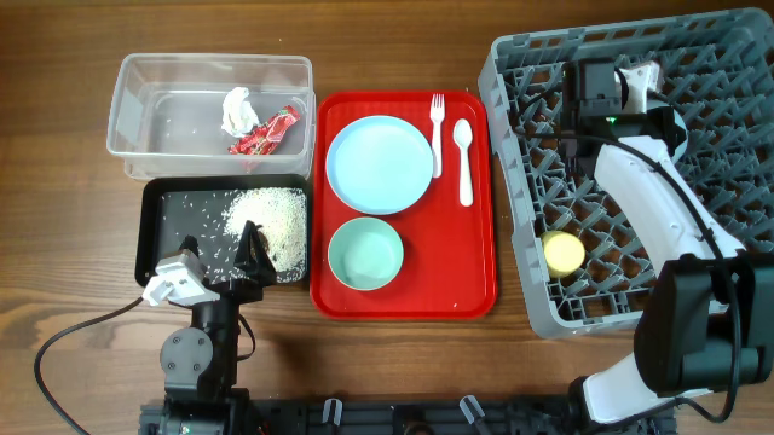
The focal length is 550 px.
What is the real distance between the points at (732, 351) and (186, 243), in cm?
63.7
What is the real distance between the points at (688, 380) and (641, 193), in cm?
17.2
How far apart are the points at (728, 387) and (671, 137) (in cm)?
41.6
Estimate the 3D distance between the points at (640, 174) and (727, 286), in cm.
12.9
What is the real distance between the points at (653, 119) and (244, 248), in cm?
54.4
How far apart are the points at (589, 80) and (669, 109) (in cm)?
13.4
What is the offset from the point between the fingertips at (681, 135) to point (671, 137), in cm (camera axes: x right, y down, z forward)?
-1.5, 0.2, -0.3
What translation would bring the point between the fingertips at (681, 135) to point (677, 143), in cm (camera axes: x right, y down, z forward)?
-1.3, 1.2, -1.5
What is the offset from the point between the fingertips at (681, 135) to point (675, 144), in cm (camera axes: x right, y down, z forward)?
-1.9, 1.5, -1.9
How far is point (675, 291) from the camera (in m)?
0.435
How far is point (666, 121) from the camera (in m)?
0.694
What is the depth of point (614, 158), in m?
0.568
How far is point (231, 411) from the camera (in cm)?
64.0
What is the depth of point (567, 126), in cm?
68.5
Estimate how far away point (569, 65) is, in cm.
67.9
